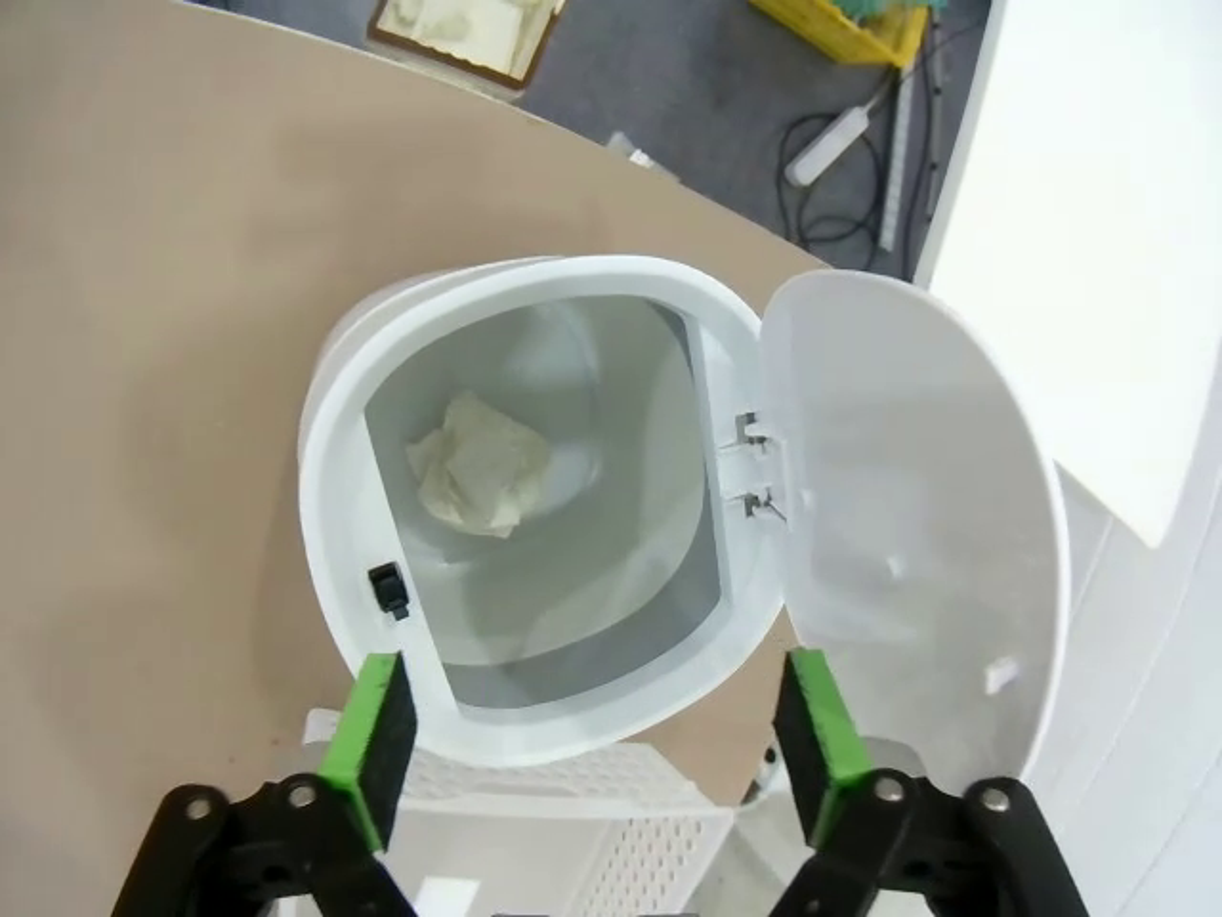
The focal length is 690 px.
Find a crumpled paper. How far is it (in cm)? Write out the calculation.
Location: (480, 465)
Edges: (437, 428), (530, 517)
Span in pixels = √((530 - 437)² + (517 - 428)²) = 129 px
Physical span ≈ 5.2 cm
Distance from the camera = focal length × physical span / span in pixels = 690 × 5.2 / 129 = 27.8 cm
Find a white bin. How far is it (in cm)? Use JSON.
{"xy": [346, 440], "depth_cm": 14.4}
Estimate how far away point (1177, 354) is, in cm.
56.2
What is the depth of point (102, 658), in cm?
24.4
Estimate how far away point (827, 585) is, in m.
0.164
